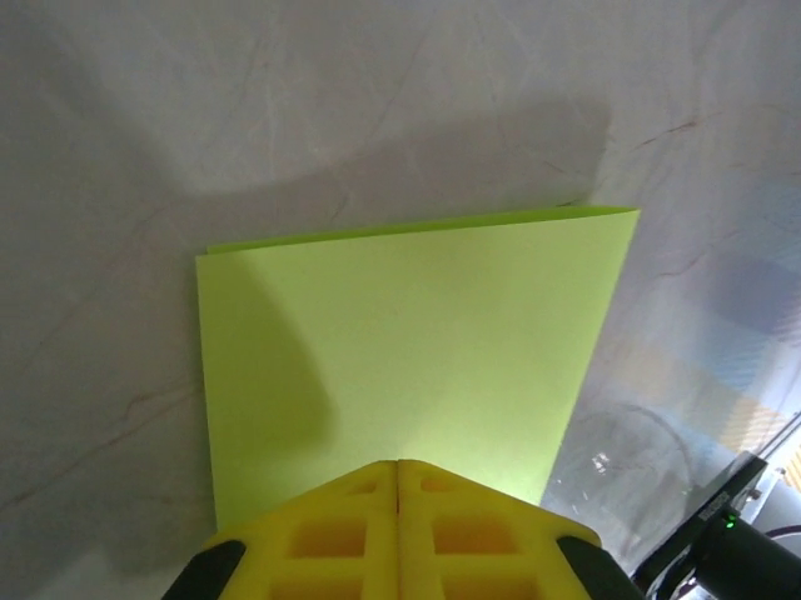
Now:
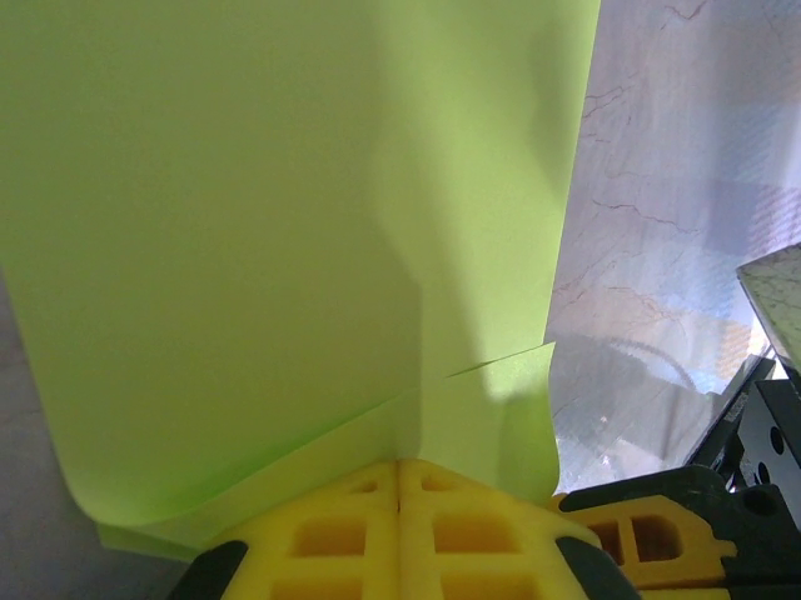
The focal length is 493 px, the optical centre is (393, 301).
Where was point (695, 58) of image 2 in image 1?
[687, 292]
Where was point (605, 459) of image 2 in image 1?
hidden
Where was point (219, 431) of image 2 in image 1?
out of view
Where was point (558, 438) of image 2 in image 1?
hidden
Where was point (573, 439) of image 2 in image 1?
hidden
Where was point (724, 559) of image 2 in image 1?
out of view
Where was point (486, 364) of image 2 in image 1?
hidden
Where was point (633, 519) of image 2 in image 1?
out of view
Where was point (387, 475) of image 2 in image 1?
on the gripper
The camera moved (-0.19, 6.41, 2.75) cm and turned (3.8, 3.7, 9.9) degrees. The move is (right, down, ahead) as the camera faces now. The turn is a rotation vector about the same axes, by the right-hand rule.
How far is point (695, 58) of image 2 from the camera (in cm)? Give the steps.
Same point in image 1: (687, 292)
Lens distortion: small
Corrected for the turn = (687, 292) rotated by (-3.8, -3.7, -9.9) degrees = (642, 278)
Disparity in y = 278 - 58 = 220 px
Pixels from centre = 278 - 301 = -23 px
Depth = (focal length * move down - pixels from centre * move ahead) / disparity = (493 * 6.41 - (-23) * 2.75) / 220 = (3160.13 - (-63.25)) / 220 = 3223.38 / 220 = 14.7 cm
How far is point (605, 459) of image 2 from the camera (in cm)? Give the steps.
Same point in image 1: hidden, so can't triangulate
Depth by eye ~ 18.5 cm
